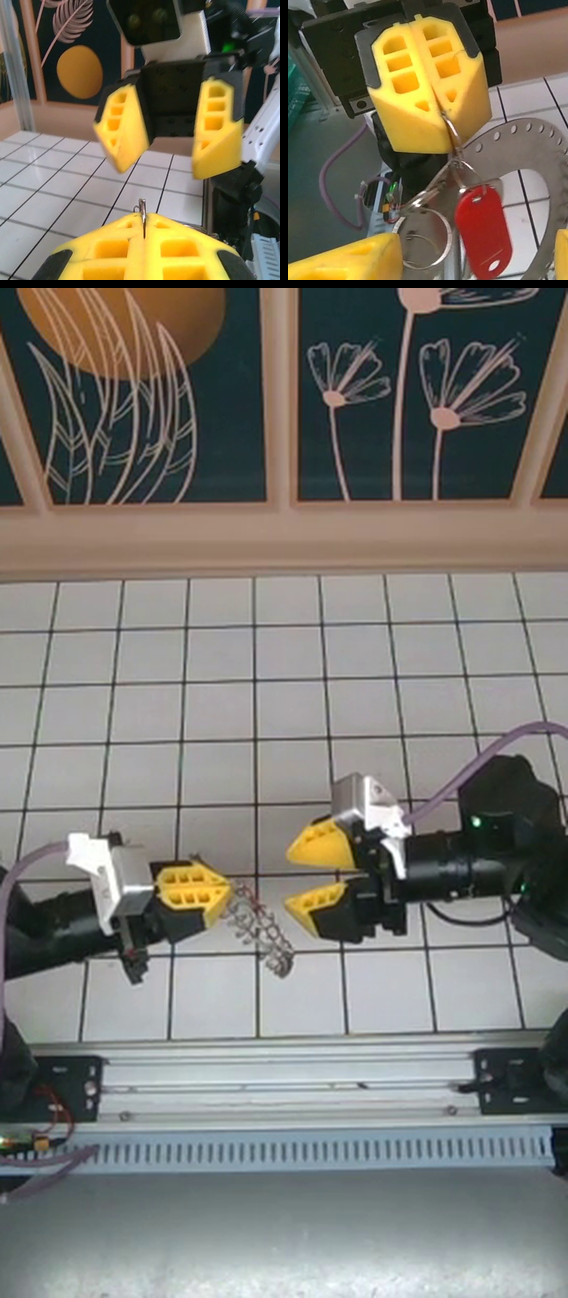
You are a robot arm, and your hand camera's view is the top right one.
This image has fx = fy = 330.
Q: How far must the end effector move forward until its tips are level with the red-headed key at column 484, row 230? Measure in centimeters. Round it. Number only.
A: 3
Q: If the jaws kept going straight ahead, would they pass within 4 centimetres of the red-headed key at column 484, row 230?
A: yep
